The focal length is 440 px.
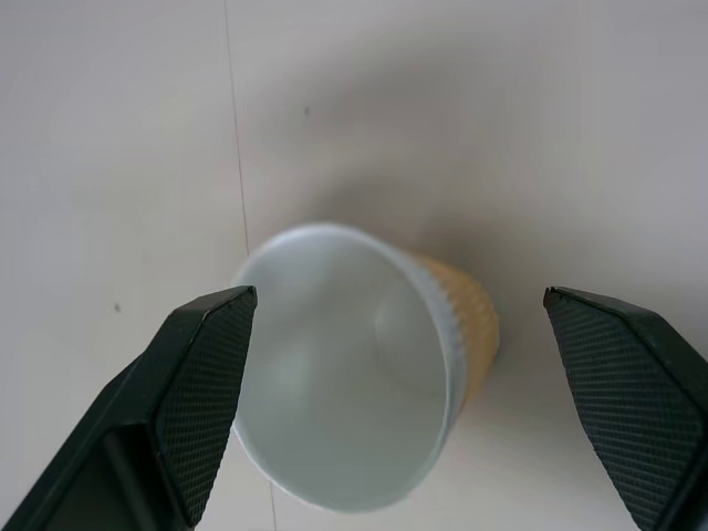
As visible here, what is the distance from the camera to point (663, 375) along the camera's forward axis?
0.213 feet

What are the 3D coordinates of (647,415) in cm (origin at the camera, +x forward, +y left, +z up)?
(6.9, -4.6, -2.3)

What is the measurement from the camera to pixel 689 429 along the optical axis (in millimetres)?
61

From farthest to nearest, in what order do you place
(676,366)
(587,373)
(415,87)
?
(415,87), (587,373), (676,366)

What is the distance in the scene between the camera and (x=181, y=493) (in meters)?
0.065

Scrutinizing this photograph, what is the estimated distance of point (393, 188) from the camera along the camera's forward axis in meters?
0.206

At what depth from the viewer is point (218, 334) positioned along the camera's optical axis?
0.078m

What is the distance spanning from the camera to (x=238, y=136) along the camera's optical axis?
26.3cm

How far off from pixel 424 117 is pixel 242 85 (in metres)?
0.124

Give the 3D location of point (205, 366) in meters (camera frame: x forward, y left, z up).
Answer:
(0.072, 0.025, -0.016)

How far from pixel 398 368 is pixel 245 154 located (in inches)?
6.26

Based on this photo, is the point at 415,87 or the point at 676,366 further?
the point at 415,87

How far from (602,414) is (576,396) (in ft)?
0.033

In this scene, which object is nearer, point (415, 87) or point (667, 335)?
point (667, 335)

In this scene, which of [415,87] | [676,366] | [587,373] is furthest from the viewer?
[415,87]

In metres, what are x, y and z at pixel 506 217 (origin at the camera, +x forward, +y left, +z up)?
(0.177, -0.061, 0.021)

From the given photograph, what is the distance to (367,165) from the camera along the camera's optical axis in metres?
0.213

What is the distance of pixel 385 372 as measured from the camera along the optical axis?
184 millimetres

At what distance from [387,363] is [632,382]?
122 millimetres

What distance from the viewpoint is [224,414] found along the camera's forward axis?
0.082 meters

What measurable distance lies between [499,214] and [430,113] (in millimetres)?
56

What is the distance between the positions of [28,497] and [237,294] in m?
0.047
